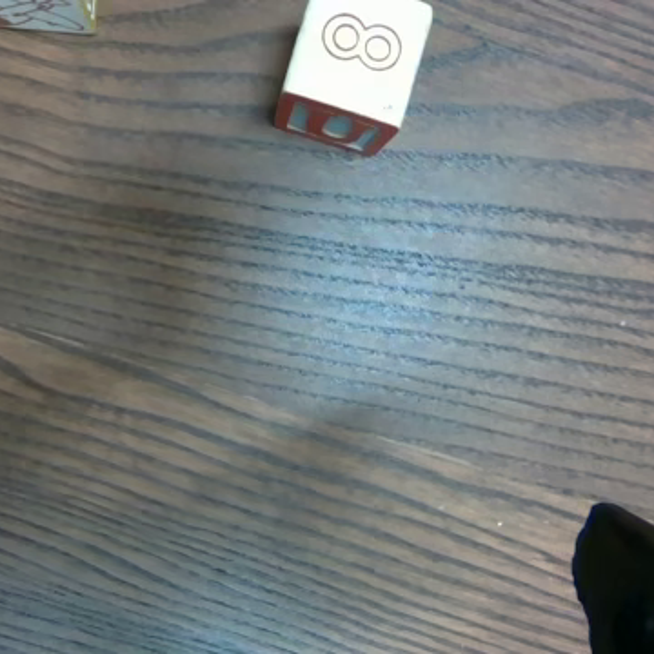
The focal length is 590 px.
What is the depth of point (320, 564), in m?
0.175
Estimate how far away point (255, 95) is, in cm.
16.9
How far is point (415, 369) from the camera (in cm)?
17.4
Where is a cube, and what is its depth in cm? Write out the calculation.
Location: (360, 42)
Endpoints: (295, 50), (412, 84)
Apparent size = √((412 - 295)² + (84 - 50)²) = 122 px
Actual size ≈ 2.9 cm
Depth = focal length · actual size / apparent size = 590 · 2.9 / 122 = 14.0 cm
